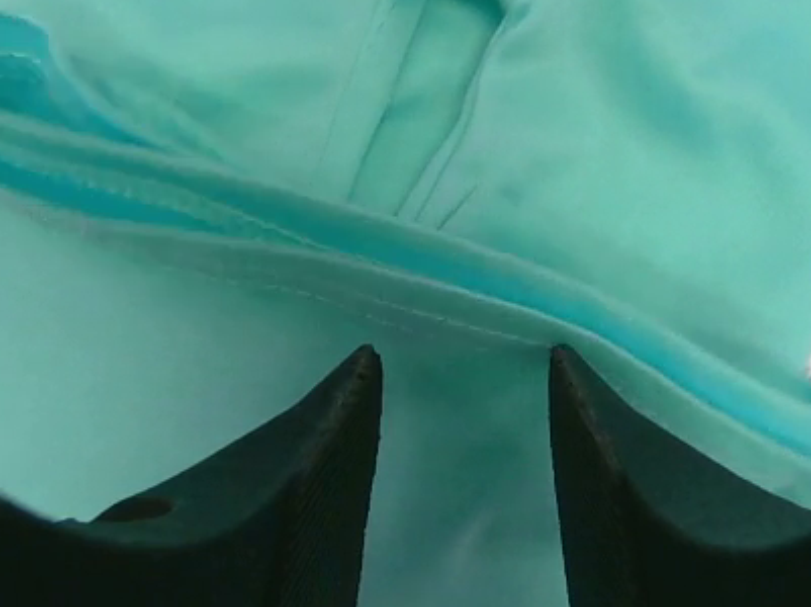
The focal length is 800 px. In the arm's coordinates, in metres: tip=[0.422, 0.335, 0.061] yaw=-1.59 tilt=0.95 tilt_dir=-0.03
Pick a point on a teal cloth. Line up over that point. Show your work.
Teal cloth: pixel (458, 69)
Spot straight below the gripper: (462, 359)
Offset right in the picture ≈ -0.001 m
Offset up in the picture ≈ 0.067 m
Picture right, in the arm's axes = (cos(yaw), sin(yaw)) = (cos(-1.59), sin(-1.59)) = (-0.019, -1.000)
Picture up, in the arm's axes = (-sin(yaw), cos(yaw)) = (1.000, -0.019)
Move = offset right · picture right + offset up · picture up = -0.001 · (-0.019, -1.000) + 0.067 · (1.000, -0.019) = (0.067, 0.000) m
New position = tip + move = (0.422, 0.335) + (0.067, 0.000) = (0.489, 0.335) m
Distance to move = √(0.067² + 0.000²) = 0.067 m
Lined up before moving (within 0.02 m)? 0.067 ≥ 0.02, so no
